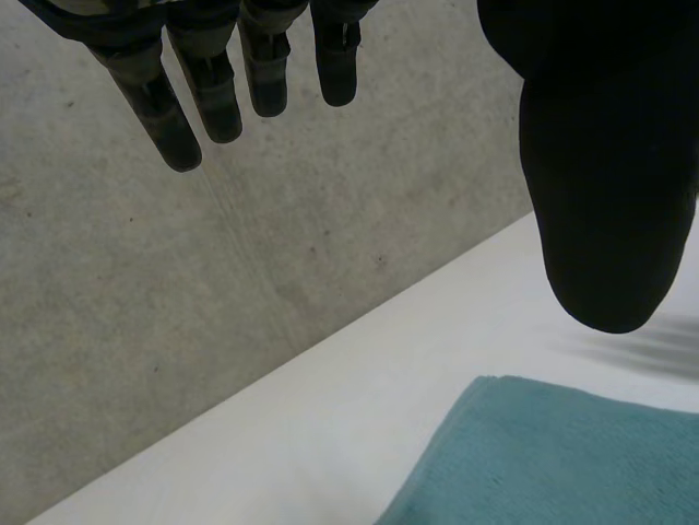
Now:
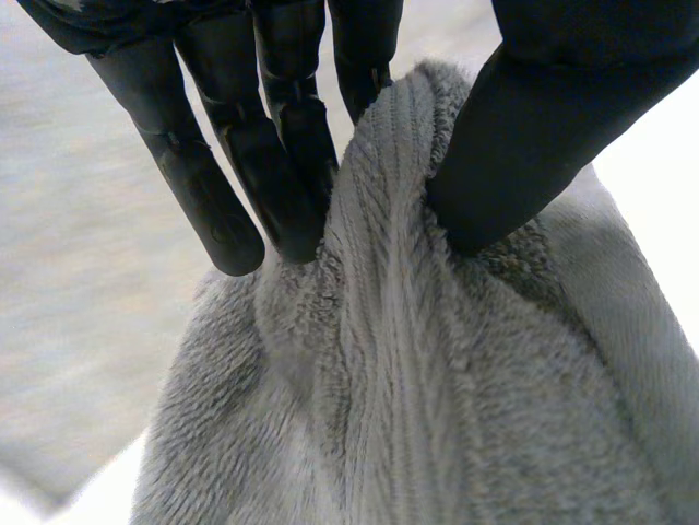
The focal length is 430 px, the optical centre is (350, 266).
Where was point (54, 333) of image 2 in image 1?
out of view
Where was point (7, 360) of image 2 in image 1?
out of view
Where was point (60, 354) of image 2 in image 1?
out of view
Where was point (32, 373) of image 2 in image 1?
out of view
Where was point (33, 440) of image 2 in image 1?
out of view
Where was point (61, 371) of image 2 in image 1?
out of view
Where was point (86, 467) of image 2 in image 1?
out of view
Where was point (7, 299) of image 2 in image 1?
out of view
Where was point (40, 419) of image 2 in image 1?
out of view
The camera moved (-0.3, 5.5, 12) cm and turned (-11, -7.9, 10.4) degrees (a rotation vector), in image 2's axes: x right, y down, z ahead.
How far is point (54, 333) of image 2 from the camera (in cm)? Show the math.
In image 1: out of view, so can't triangulate
Depth ≈ 53.2 cm
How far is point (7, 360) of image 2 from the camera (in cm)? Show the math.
In image 1: out of view, so can't triangulate
Depth ≈ 52.0 cm
